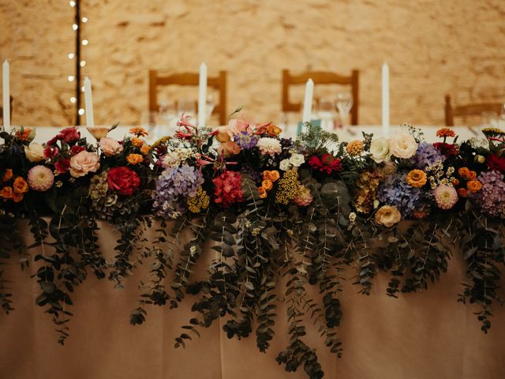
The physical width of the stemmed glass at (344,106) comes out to 0.07 meters.
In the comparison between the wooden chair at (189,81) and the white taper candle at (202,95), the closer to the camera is the white taper candle.
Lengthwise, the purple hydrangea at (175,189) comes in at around 0.15 meters.
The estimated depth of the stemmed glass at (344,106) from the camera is 3.00 meters.
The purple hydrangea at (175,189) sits 1.83 meters from the camera.
